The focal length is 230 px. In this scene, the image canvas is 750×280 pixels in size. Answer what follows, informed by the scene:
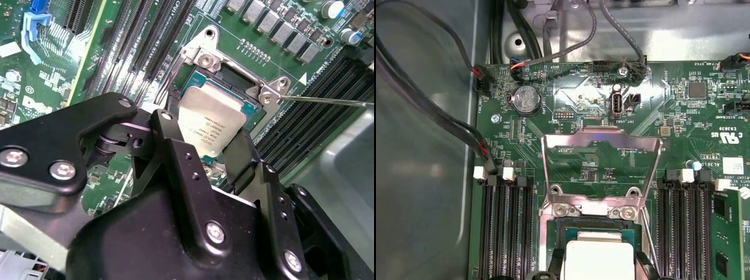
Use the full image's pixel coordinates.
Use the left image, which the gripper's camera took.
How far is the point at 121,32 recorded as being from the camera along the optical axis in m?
0.129

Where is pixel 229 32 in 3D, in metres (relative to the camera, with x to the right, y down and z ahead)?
(0.025, -0.060, 0.130)

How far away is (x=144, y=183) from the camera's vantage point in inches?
3.96

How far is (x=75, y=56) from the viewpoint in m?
0.138

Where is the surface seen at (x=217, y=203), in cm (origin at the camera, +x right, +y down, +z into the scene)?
(1.0, 2.1, 7.5)

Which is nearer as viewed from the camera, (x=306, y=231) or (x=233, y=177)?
(x=306, y=231)

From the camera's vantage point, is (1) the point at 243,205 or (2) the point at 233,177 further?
(2) the point at 233,177

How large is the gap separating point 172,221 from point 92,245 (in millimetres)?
24

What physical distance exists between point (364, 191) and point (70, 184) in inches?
6.35

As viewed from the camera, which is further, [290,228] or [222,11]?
[222,11]

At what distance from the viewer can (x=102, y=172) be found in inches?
7.32

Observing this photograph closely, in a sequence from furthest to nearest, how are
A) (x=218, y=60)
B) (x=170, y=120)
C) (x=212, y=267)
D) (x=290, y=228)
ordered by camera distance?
(x=218, y=60) > (x=170, y=120) > (x=290, y=228) > (x=212, y=267)

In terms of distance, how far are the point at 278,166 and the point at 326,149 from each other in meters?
0.036

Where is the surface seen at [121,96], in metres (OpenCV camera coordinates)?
(-0.031, -0.020, 0.112)

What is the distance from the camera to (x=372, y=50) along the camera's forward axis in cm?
12.0

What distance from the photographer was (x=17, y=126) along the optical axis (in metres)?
0.068

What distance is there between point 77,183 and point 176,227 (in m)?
0.030

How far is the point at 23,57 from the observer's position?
13.8cm

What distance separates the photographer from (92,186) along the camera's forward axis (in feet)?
0.637

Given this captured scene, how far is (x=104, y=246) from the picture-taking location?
53 millimetres

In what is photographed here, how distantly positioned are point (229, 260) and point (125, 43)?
0.399ft

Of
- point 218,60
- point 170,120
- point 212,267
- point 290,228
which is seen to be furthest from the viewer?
point 218,60

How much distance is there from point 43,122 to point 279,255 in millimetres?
85
